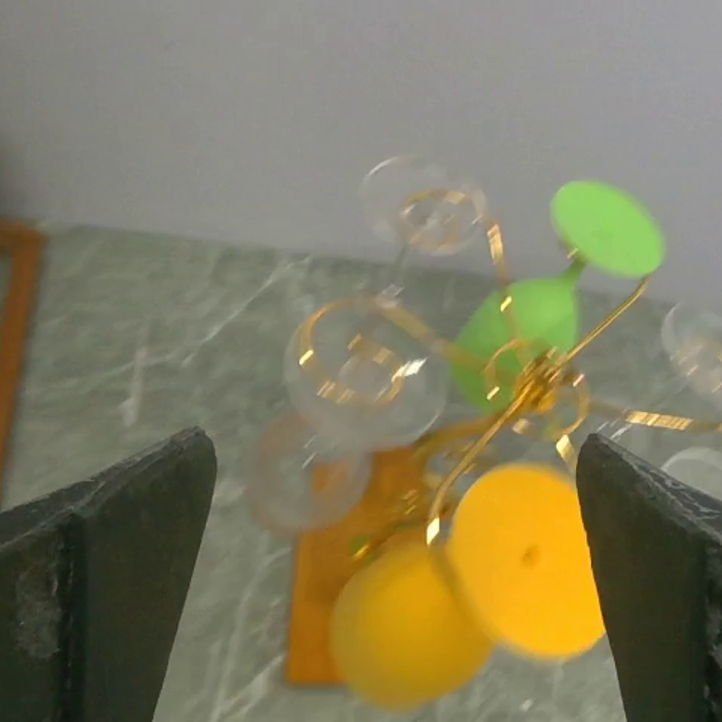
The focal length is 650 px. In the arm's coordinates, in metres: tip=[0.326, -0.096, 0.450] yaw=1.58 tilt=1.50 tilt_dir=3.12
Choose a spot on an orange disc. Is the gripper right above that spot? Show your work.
Orange disc: pixel (518, 549)
Spot straight below the gripper: (209, 695)
Error right in the picture ≈ 0.081 m
Error up in the picture ≈ 0.014 m
Picture right, in the arm's axes = (cos(yaw), sin(yaw)) = (cos(1.58), sin(1.58)) = (-0.009, 1.000)
Picture up, in the arm's axes = (-sin(yaw), cos(yaw)) = (-1.000, -0.009)
Move = error right × picture right + error up × picture up = 0.081 × (-0.009, 1.000) + 0.014 × (-1.000, -0.009) = (-0.015, 0.081) m
New position = tip + move = (0.326, -0.096) + (-0.015, 0.081) = (0.311, -0.015) m
Length of the move = √((-0.015)² + 0.081²) = 0.082 m
Lined up (within 0.02 m)? 0.082 ≥ 0.02, so no
